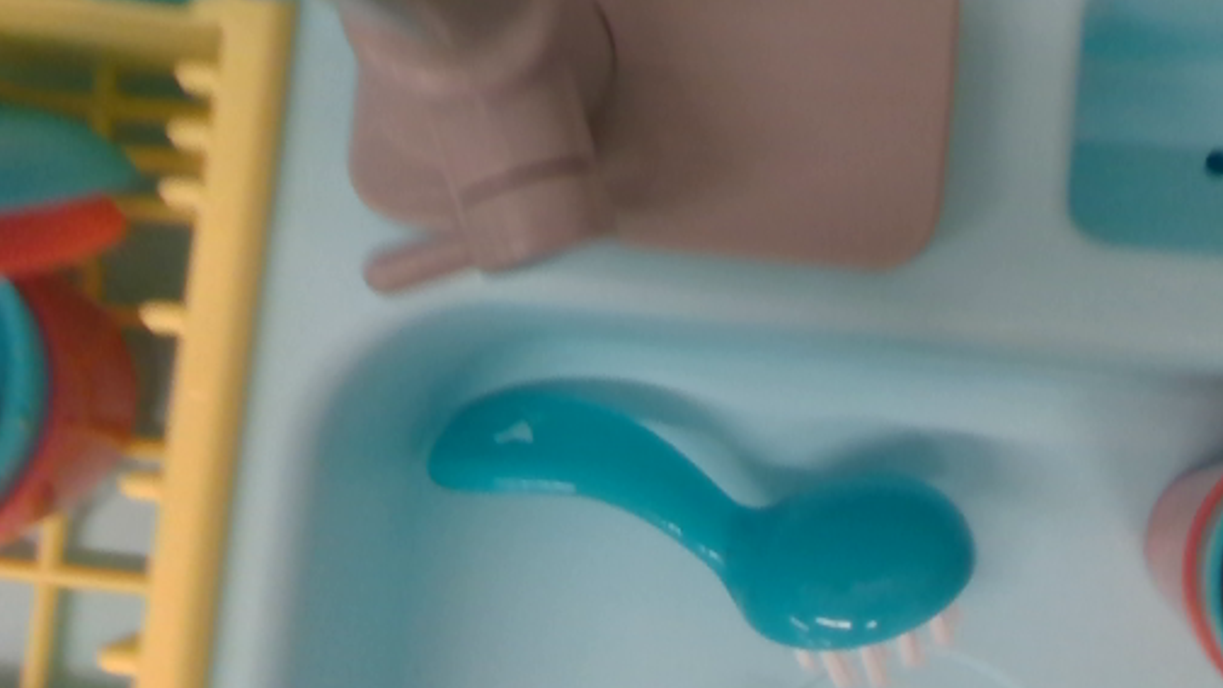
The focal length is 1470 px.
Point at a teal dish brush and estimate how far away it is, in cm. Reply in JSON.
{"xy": [841, 572], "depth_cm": 24.3}
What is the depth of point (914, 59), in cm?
20.5
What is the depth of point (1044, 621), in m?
0.268
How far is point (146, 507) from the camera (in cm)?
28.6
